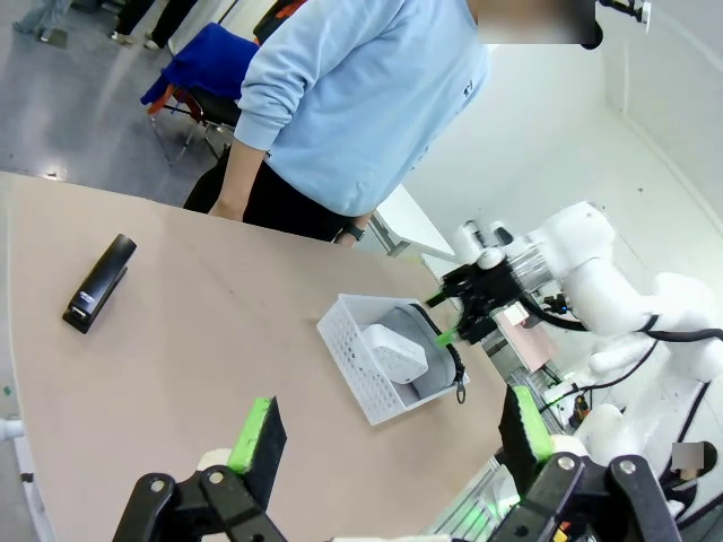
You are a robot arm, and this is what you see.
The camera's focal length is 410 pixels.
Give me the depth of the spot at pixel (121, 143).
193.9 centimetres
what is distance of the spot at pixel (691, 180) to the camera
243.4 centimetres
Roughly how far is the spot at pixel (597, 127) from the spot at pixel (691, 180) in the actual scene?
95.0 centimetres
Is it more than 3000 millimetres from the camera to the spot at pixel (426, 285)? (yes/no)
No
